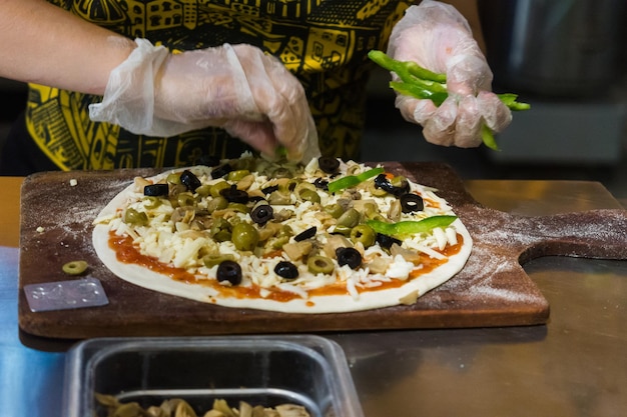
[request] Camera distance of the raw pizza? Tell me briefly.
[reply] Maybe 38.6 in.
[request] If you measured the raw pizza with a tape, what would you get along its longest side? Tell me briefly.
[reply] Roughly 11.0 in at its longest.
